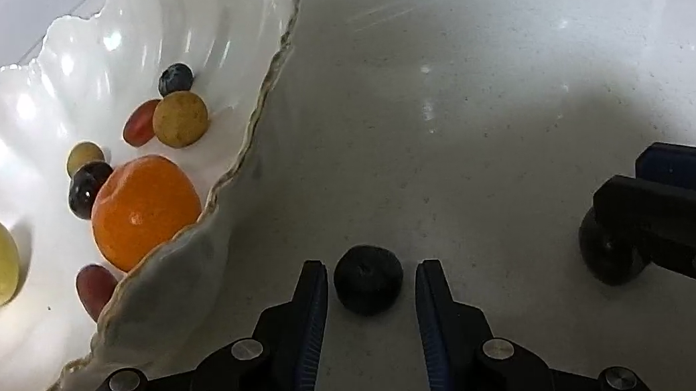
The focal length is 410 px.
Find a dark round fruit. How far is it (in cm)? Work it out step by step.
Position in the image: (368, 287)
Endpoints: (368, 245), (368, 317)
Size in pixels = 317 - 245 = 72 px
Physical size ≈ 2.3 cm
Depth = focal length × physical size / size in pixels = 410 × 2.3 / 72 = 13.1 cm
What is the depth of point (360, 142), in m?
0.178
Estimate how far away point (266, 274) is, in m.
0.145
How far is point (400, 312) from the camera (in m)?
0.126
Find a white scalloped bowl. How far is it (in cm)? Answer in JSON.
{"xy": [39, 102], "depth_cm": 22.0}
